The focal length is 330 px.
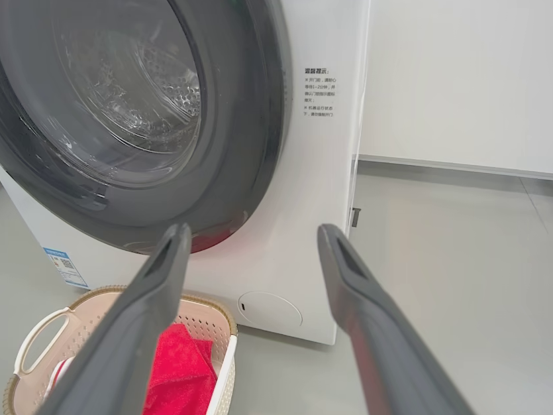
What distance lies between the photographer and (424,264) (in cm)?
71.9

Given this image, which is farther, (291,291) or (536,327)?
(536,327)

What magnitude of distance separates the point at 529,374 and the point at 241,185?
21.59 inches

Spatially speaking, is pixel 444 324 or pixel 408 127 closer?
pixel 444 324

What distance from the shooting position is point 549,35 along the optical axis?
2.232 ft

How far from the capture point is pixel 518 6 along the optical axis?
66.4 cm

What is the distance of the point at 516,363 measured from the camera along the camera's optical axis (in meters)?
0.546

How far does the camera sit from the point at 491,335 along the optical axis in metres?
0.586

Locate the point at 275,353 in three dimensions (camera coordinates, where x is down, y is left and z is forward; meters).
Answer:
(0.246, 0.002, 0.554)

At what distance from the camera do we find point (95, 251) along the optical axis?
1.781 feet

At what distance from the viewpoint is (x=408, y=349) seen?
0.217 ft

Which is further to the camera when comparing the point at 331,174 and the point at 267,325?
the point at 267,325

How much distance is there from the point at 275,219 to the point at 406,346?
33.5cm

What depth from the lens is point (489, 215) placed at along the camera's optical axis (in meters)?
0.844

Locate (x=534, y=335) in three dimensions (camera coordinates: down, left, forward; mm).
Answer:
(216, -436, 586)

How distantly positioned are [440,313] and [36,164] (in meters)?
0.712

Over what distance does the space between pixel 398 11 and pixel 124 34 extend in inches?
24.38

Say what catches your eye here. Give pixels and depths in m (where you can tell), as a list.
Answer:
- red clothes [178,383]: 0.414 m
- cream basket [35,337]
- washing machine [328,164]: 0.340 m
